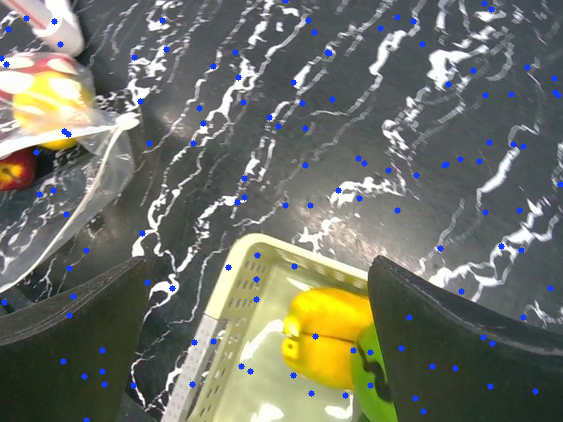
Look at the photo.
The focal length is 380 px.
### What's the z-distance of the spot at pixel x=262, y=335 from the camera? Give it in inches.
approximately 12.9 inches

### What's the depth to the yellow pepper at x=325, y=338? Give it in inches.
approximately 10.8 inches

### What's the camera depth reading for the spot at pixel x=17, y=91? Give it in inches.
approximately 12.2 inches

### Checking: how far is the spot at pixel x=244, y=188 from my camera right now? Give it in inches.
approximately 14.3 inches

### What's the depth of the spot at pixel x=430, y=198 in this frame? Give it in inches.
approximately 13.1 inches

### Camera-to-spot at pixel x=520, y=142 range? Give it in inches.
approximately 13.1 inches

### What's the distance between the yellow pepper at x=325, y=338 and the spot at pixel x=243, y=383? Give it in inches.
approximately 3.8 inches

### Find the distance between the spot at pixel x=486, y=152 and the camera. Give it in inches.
approximately 13.2 inches

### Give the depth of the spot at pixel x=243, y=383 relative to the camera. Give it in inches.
approximately 12.6 inches

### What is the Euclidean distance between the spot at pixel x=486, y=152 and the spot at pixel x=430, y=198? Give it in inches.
approximately 2.4 inches

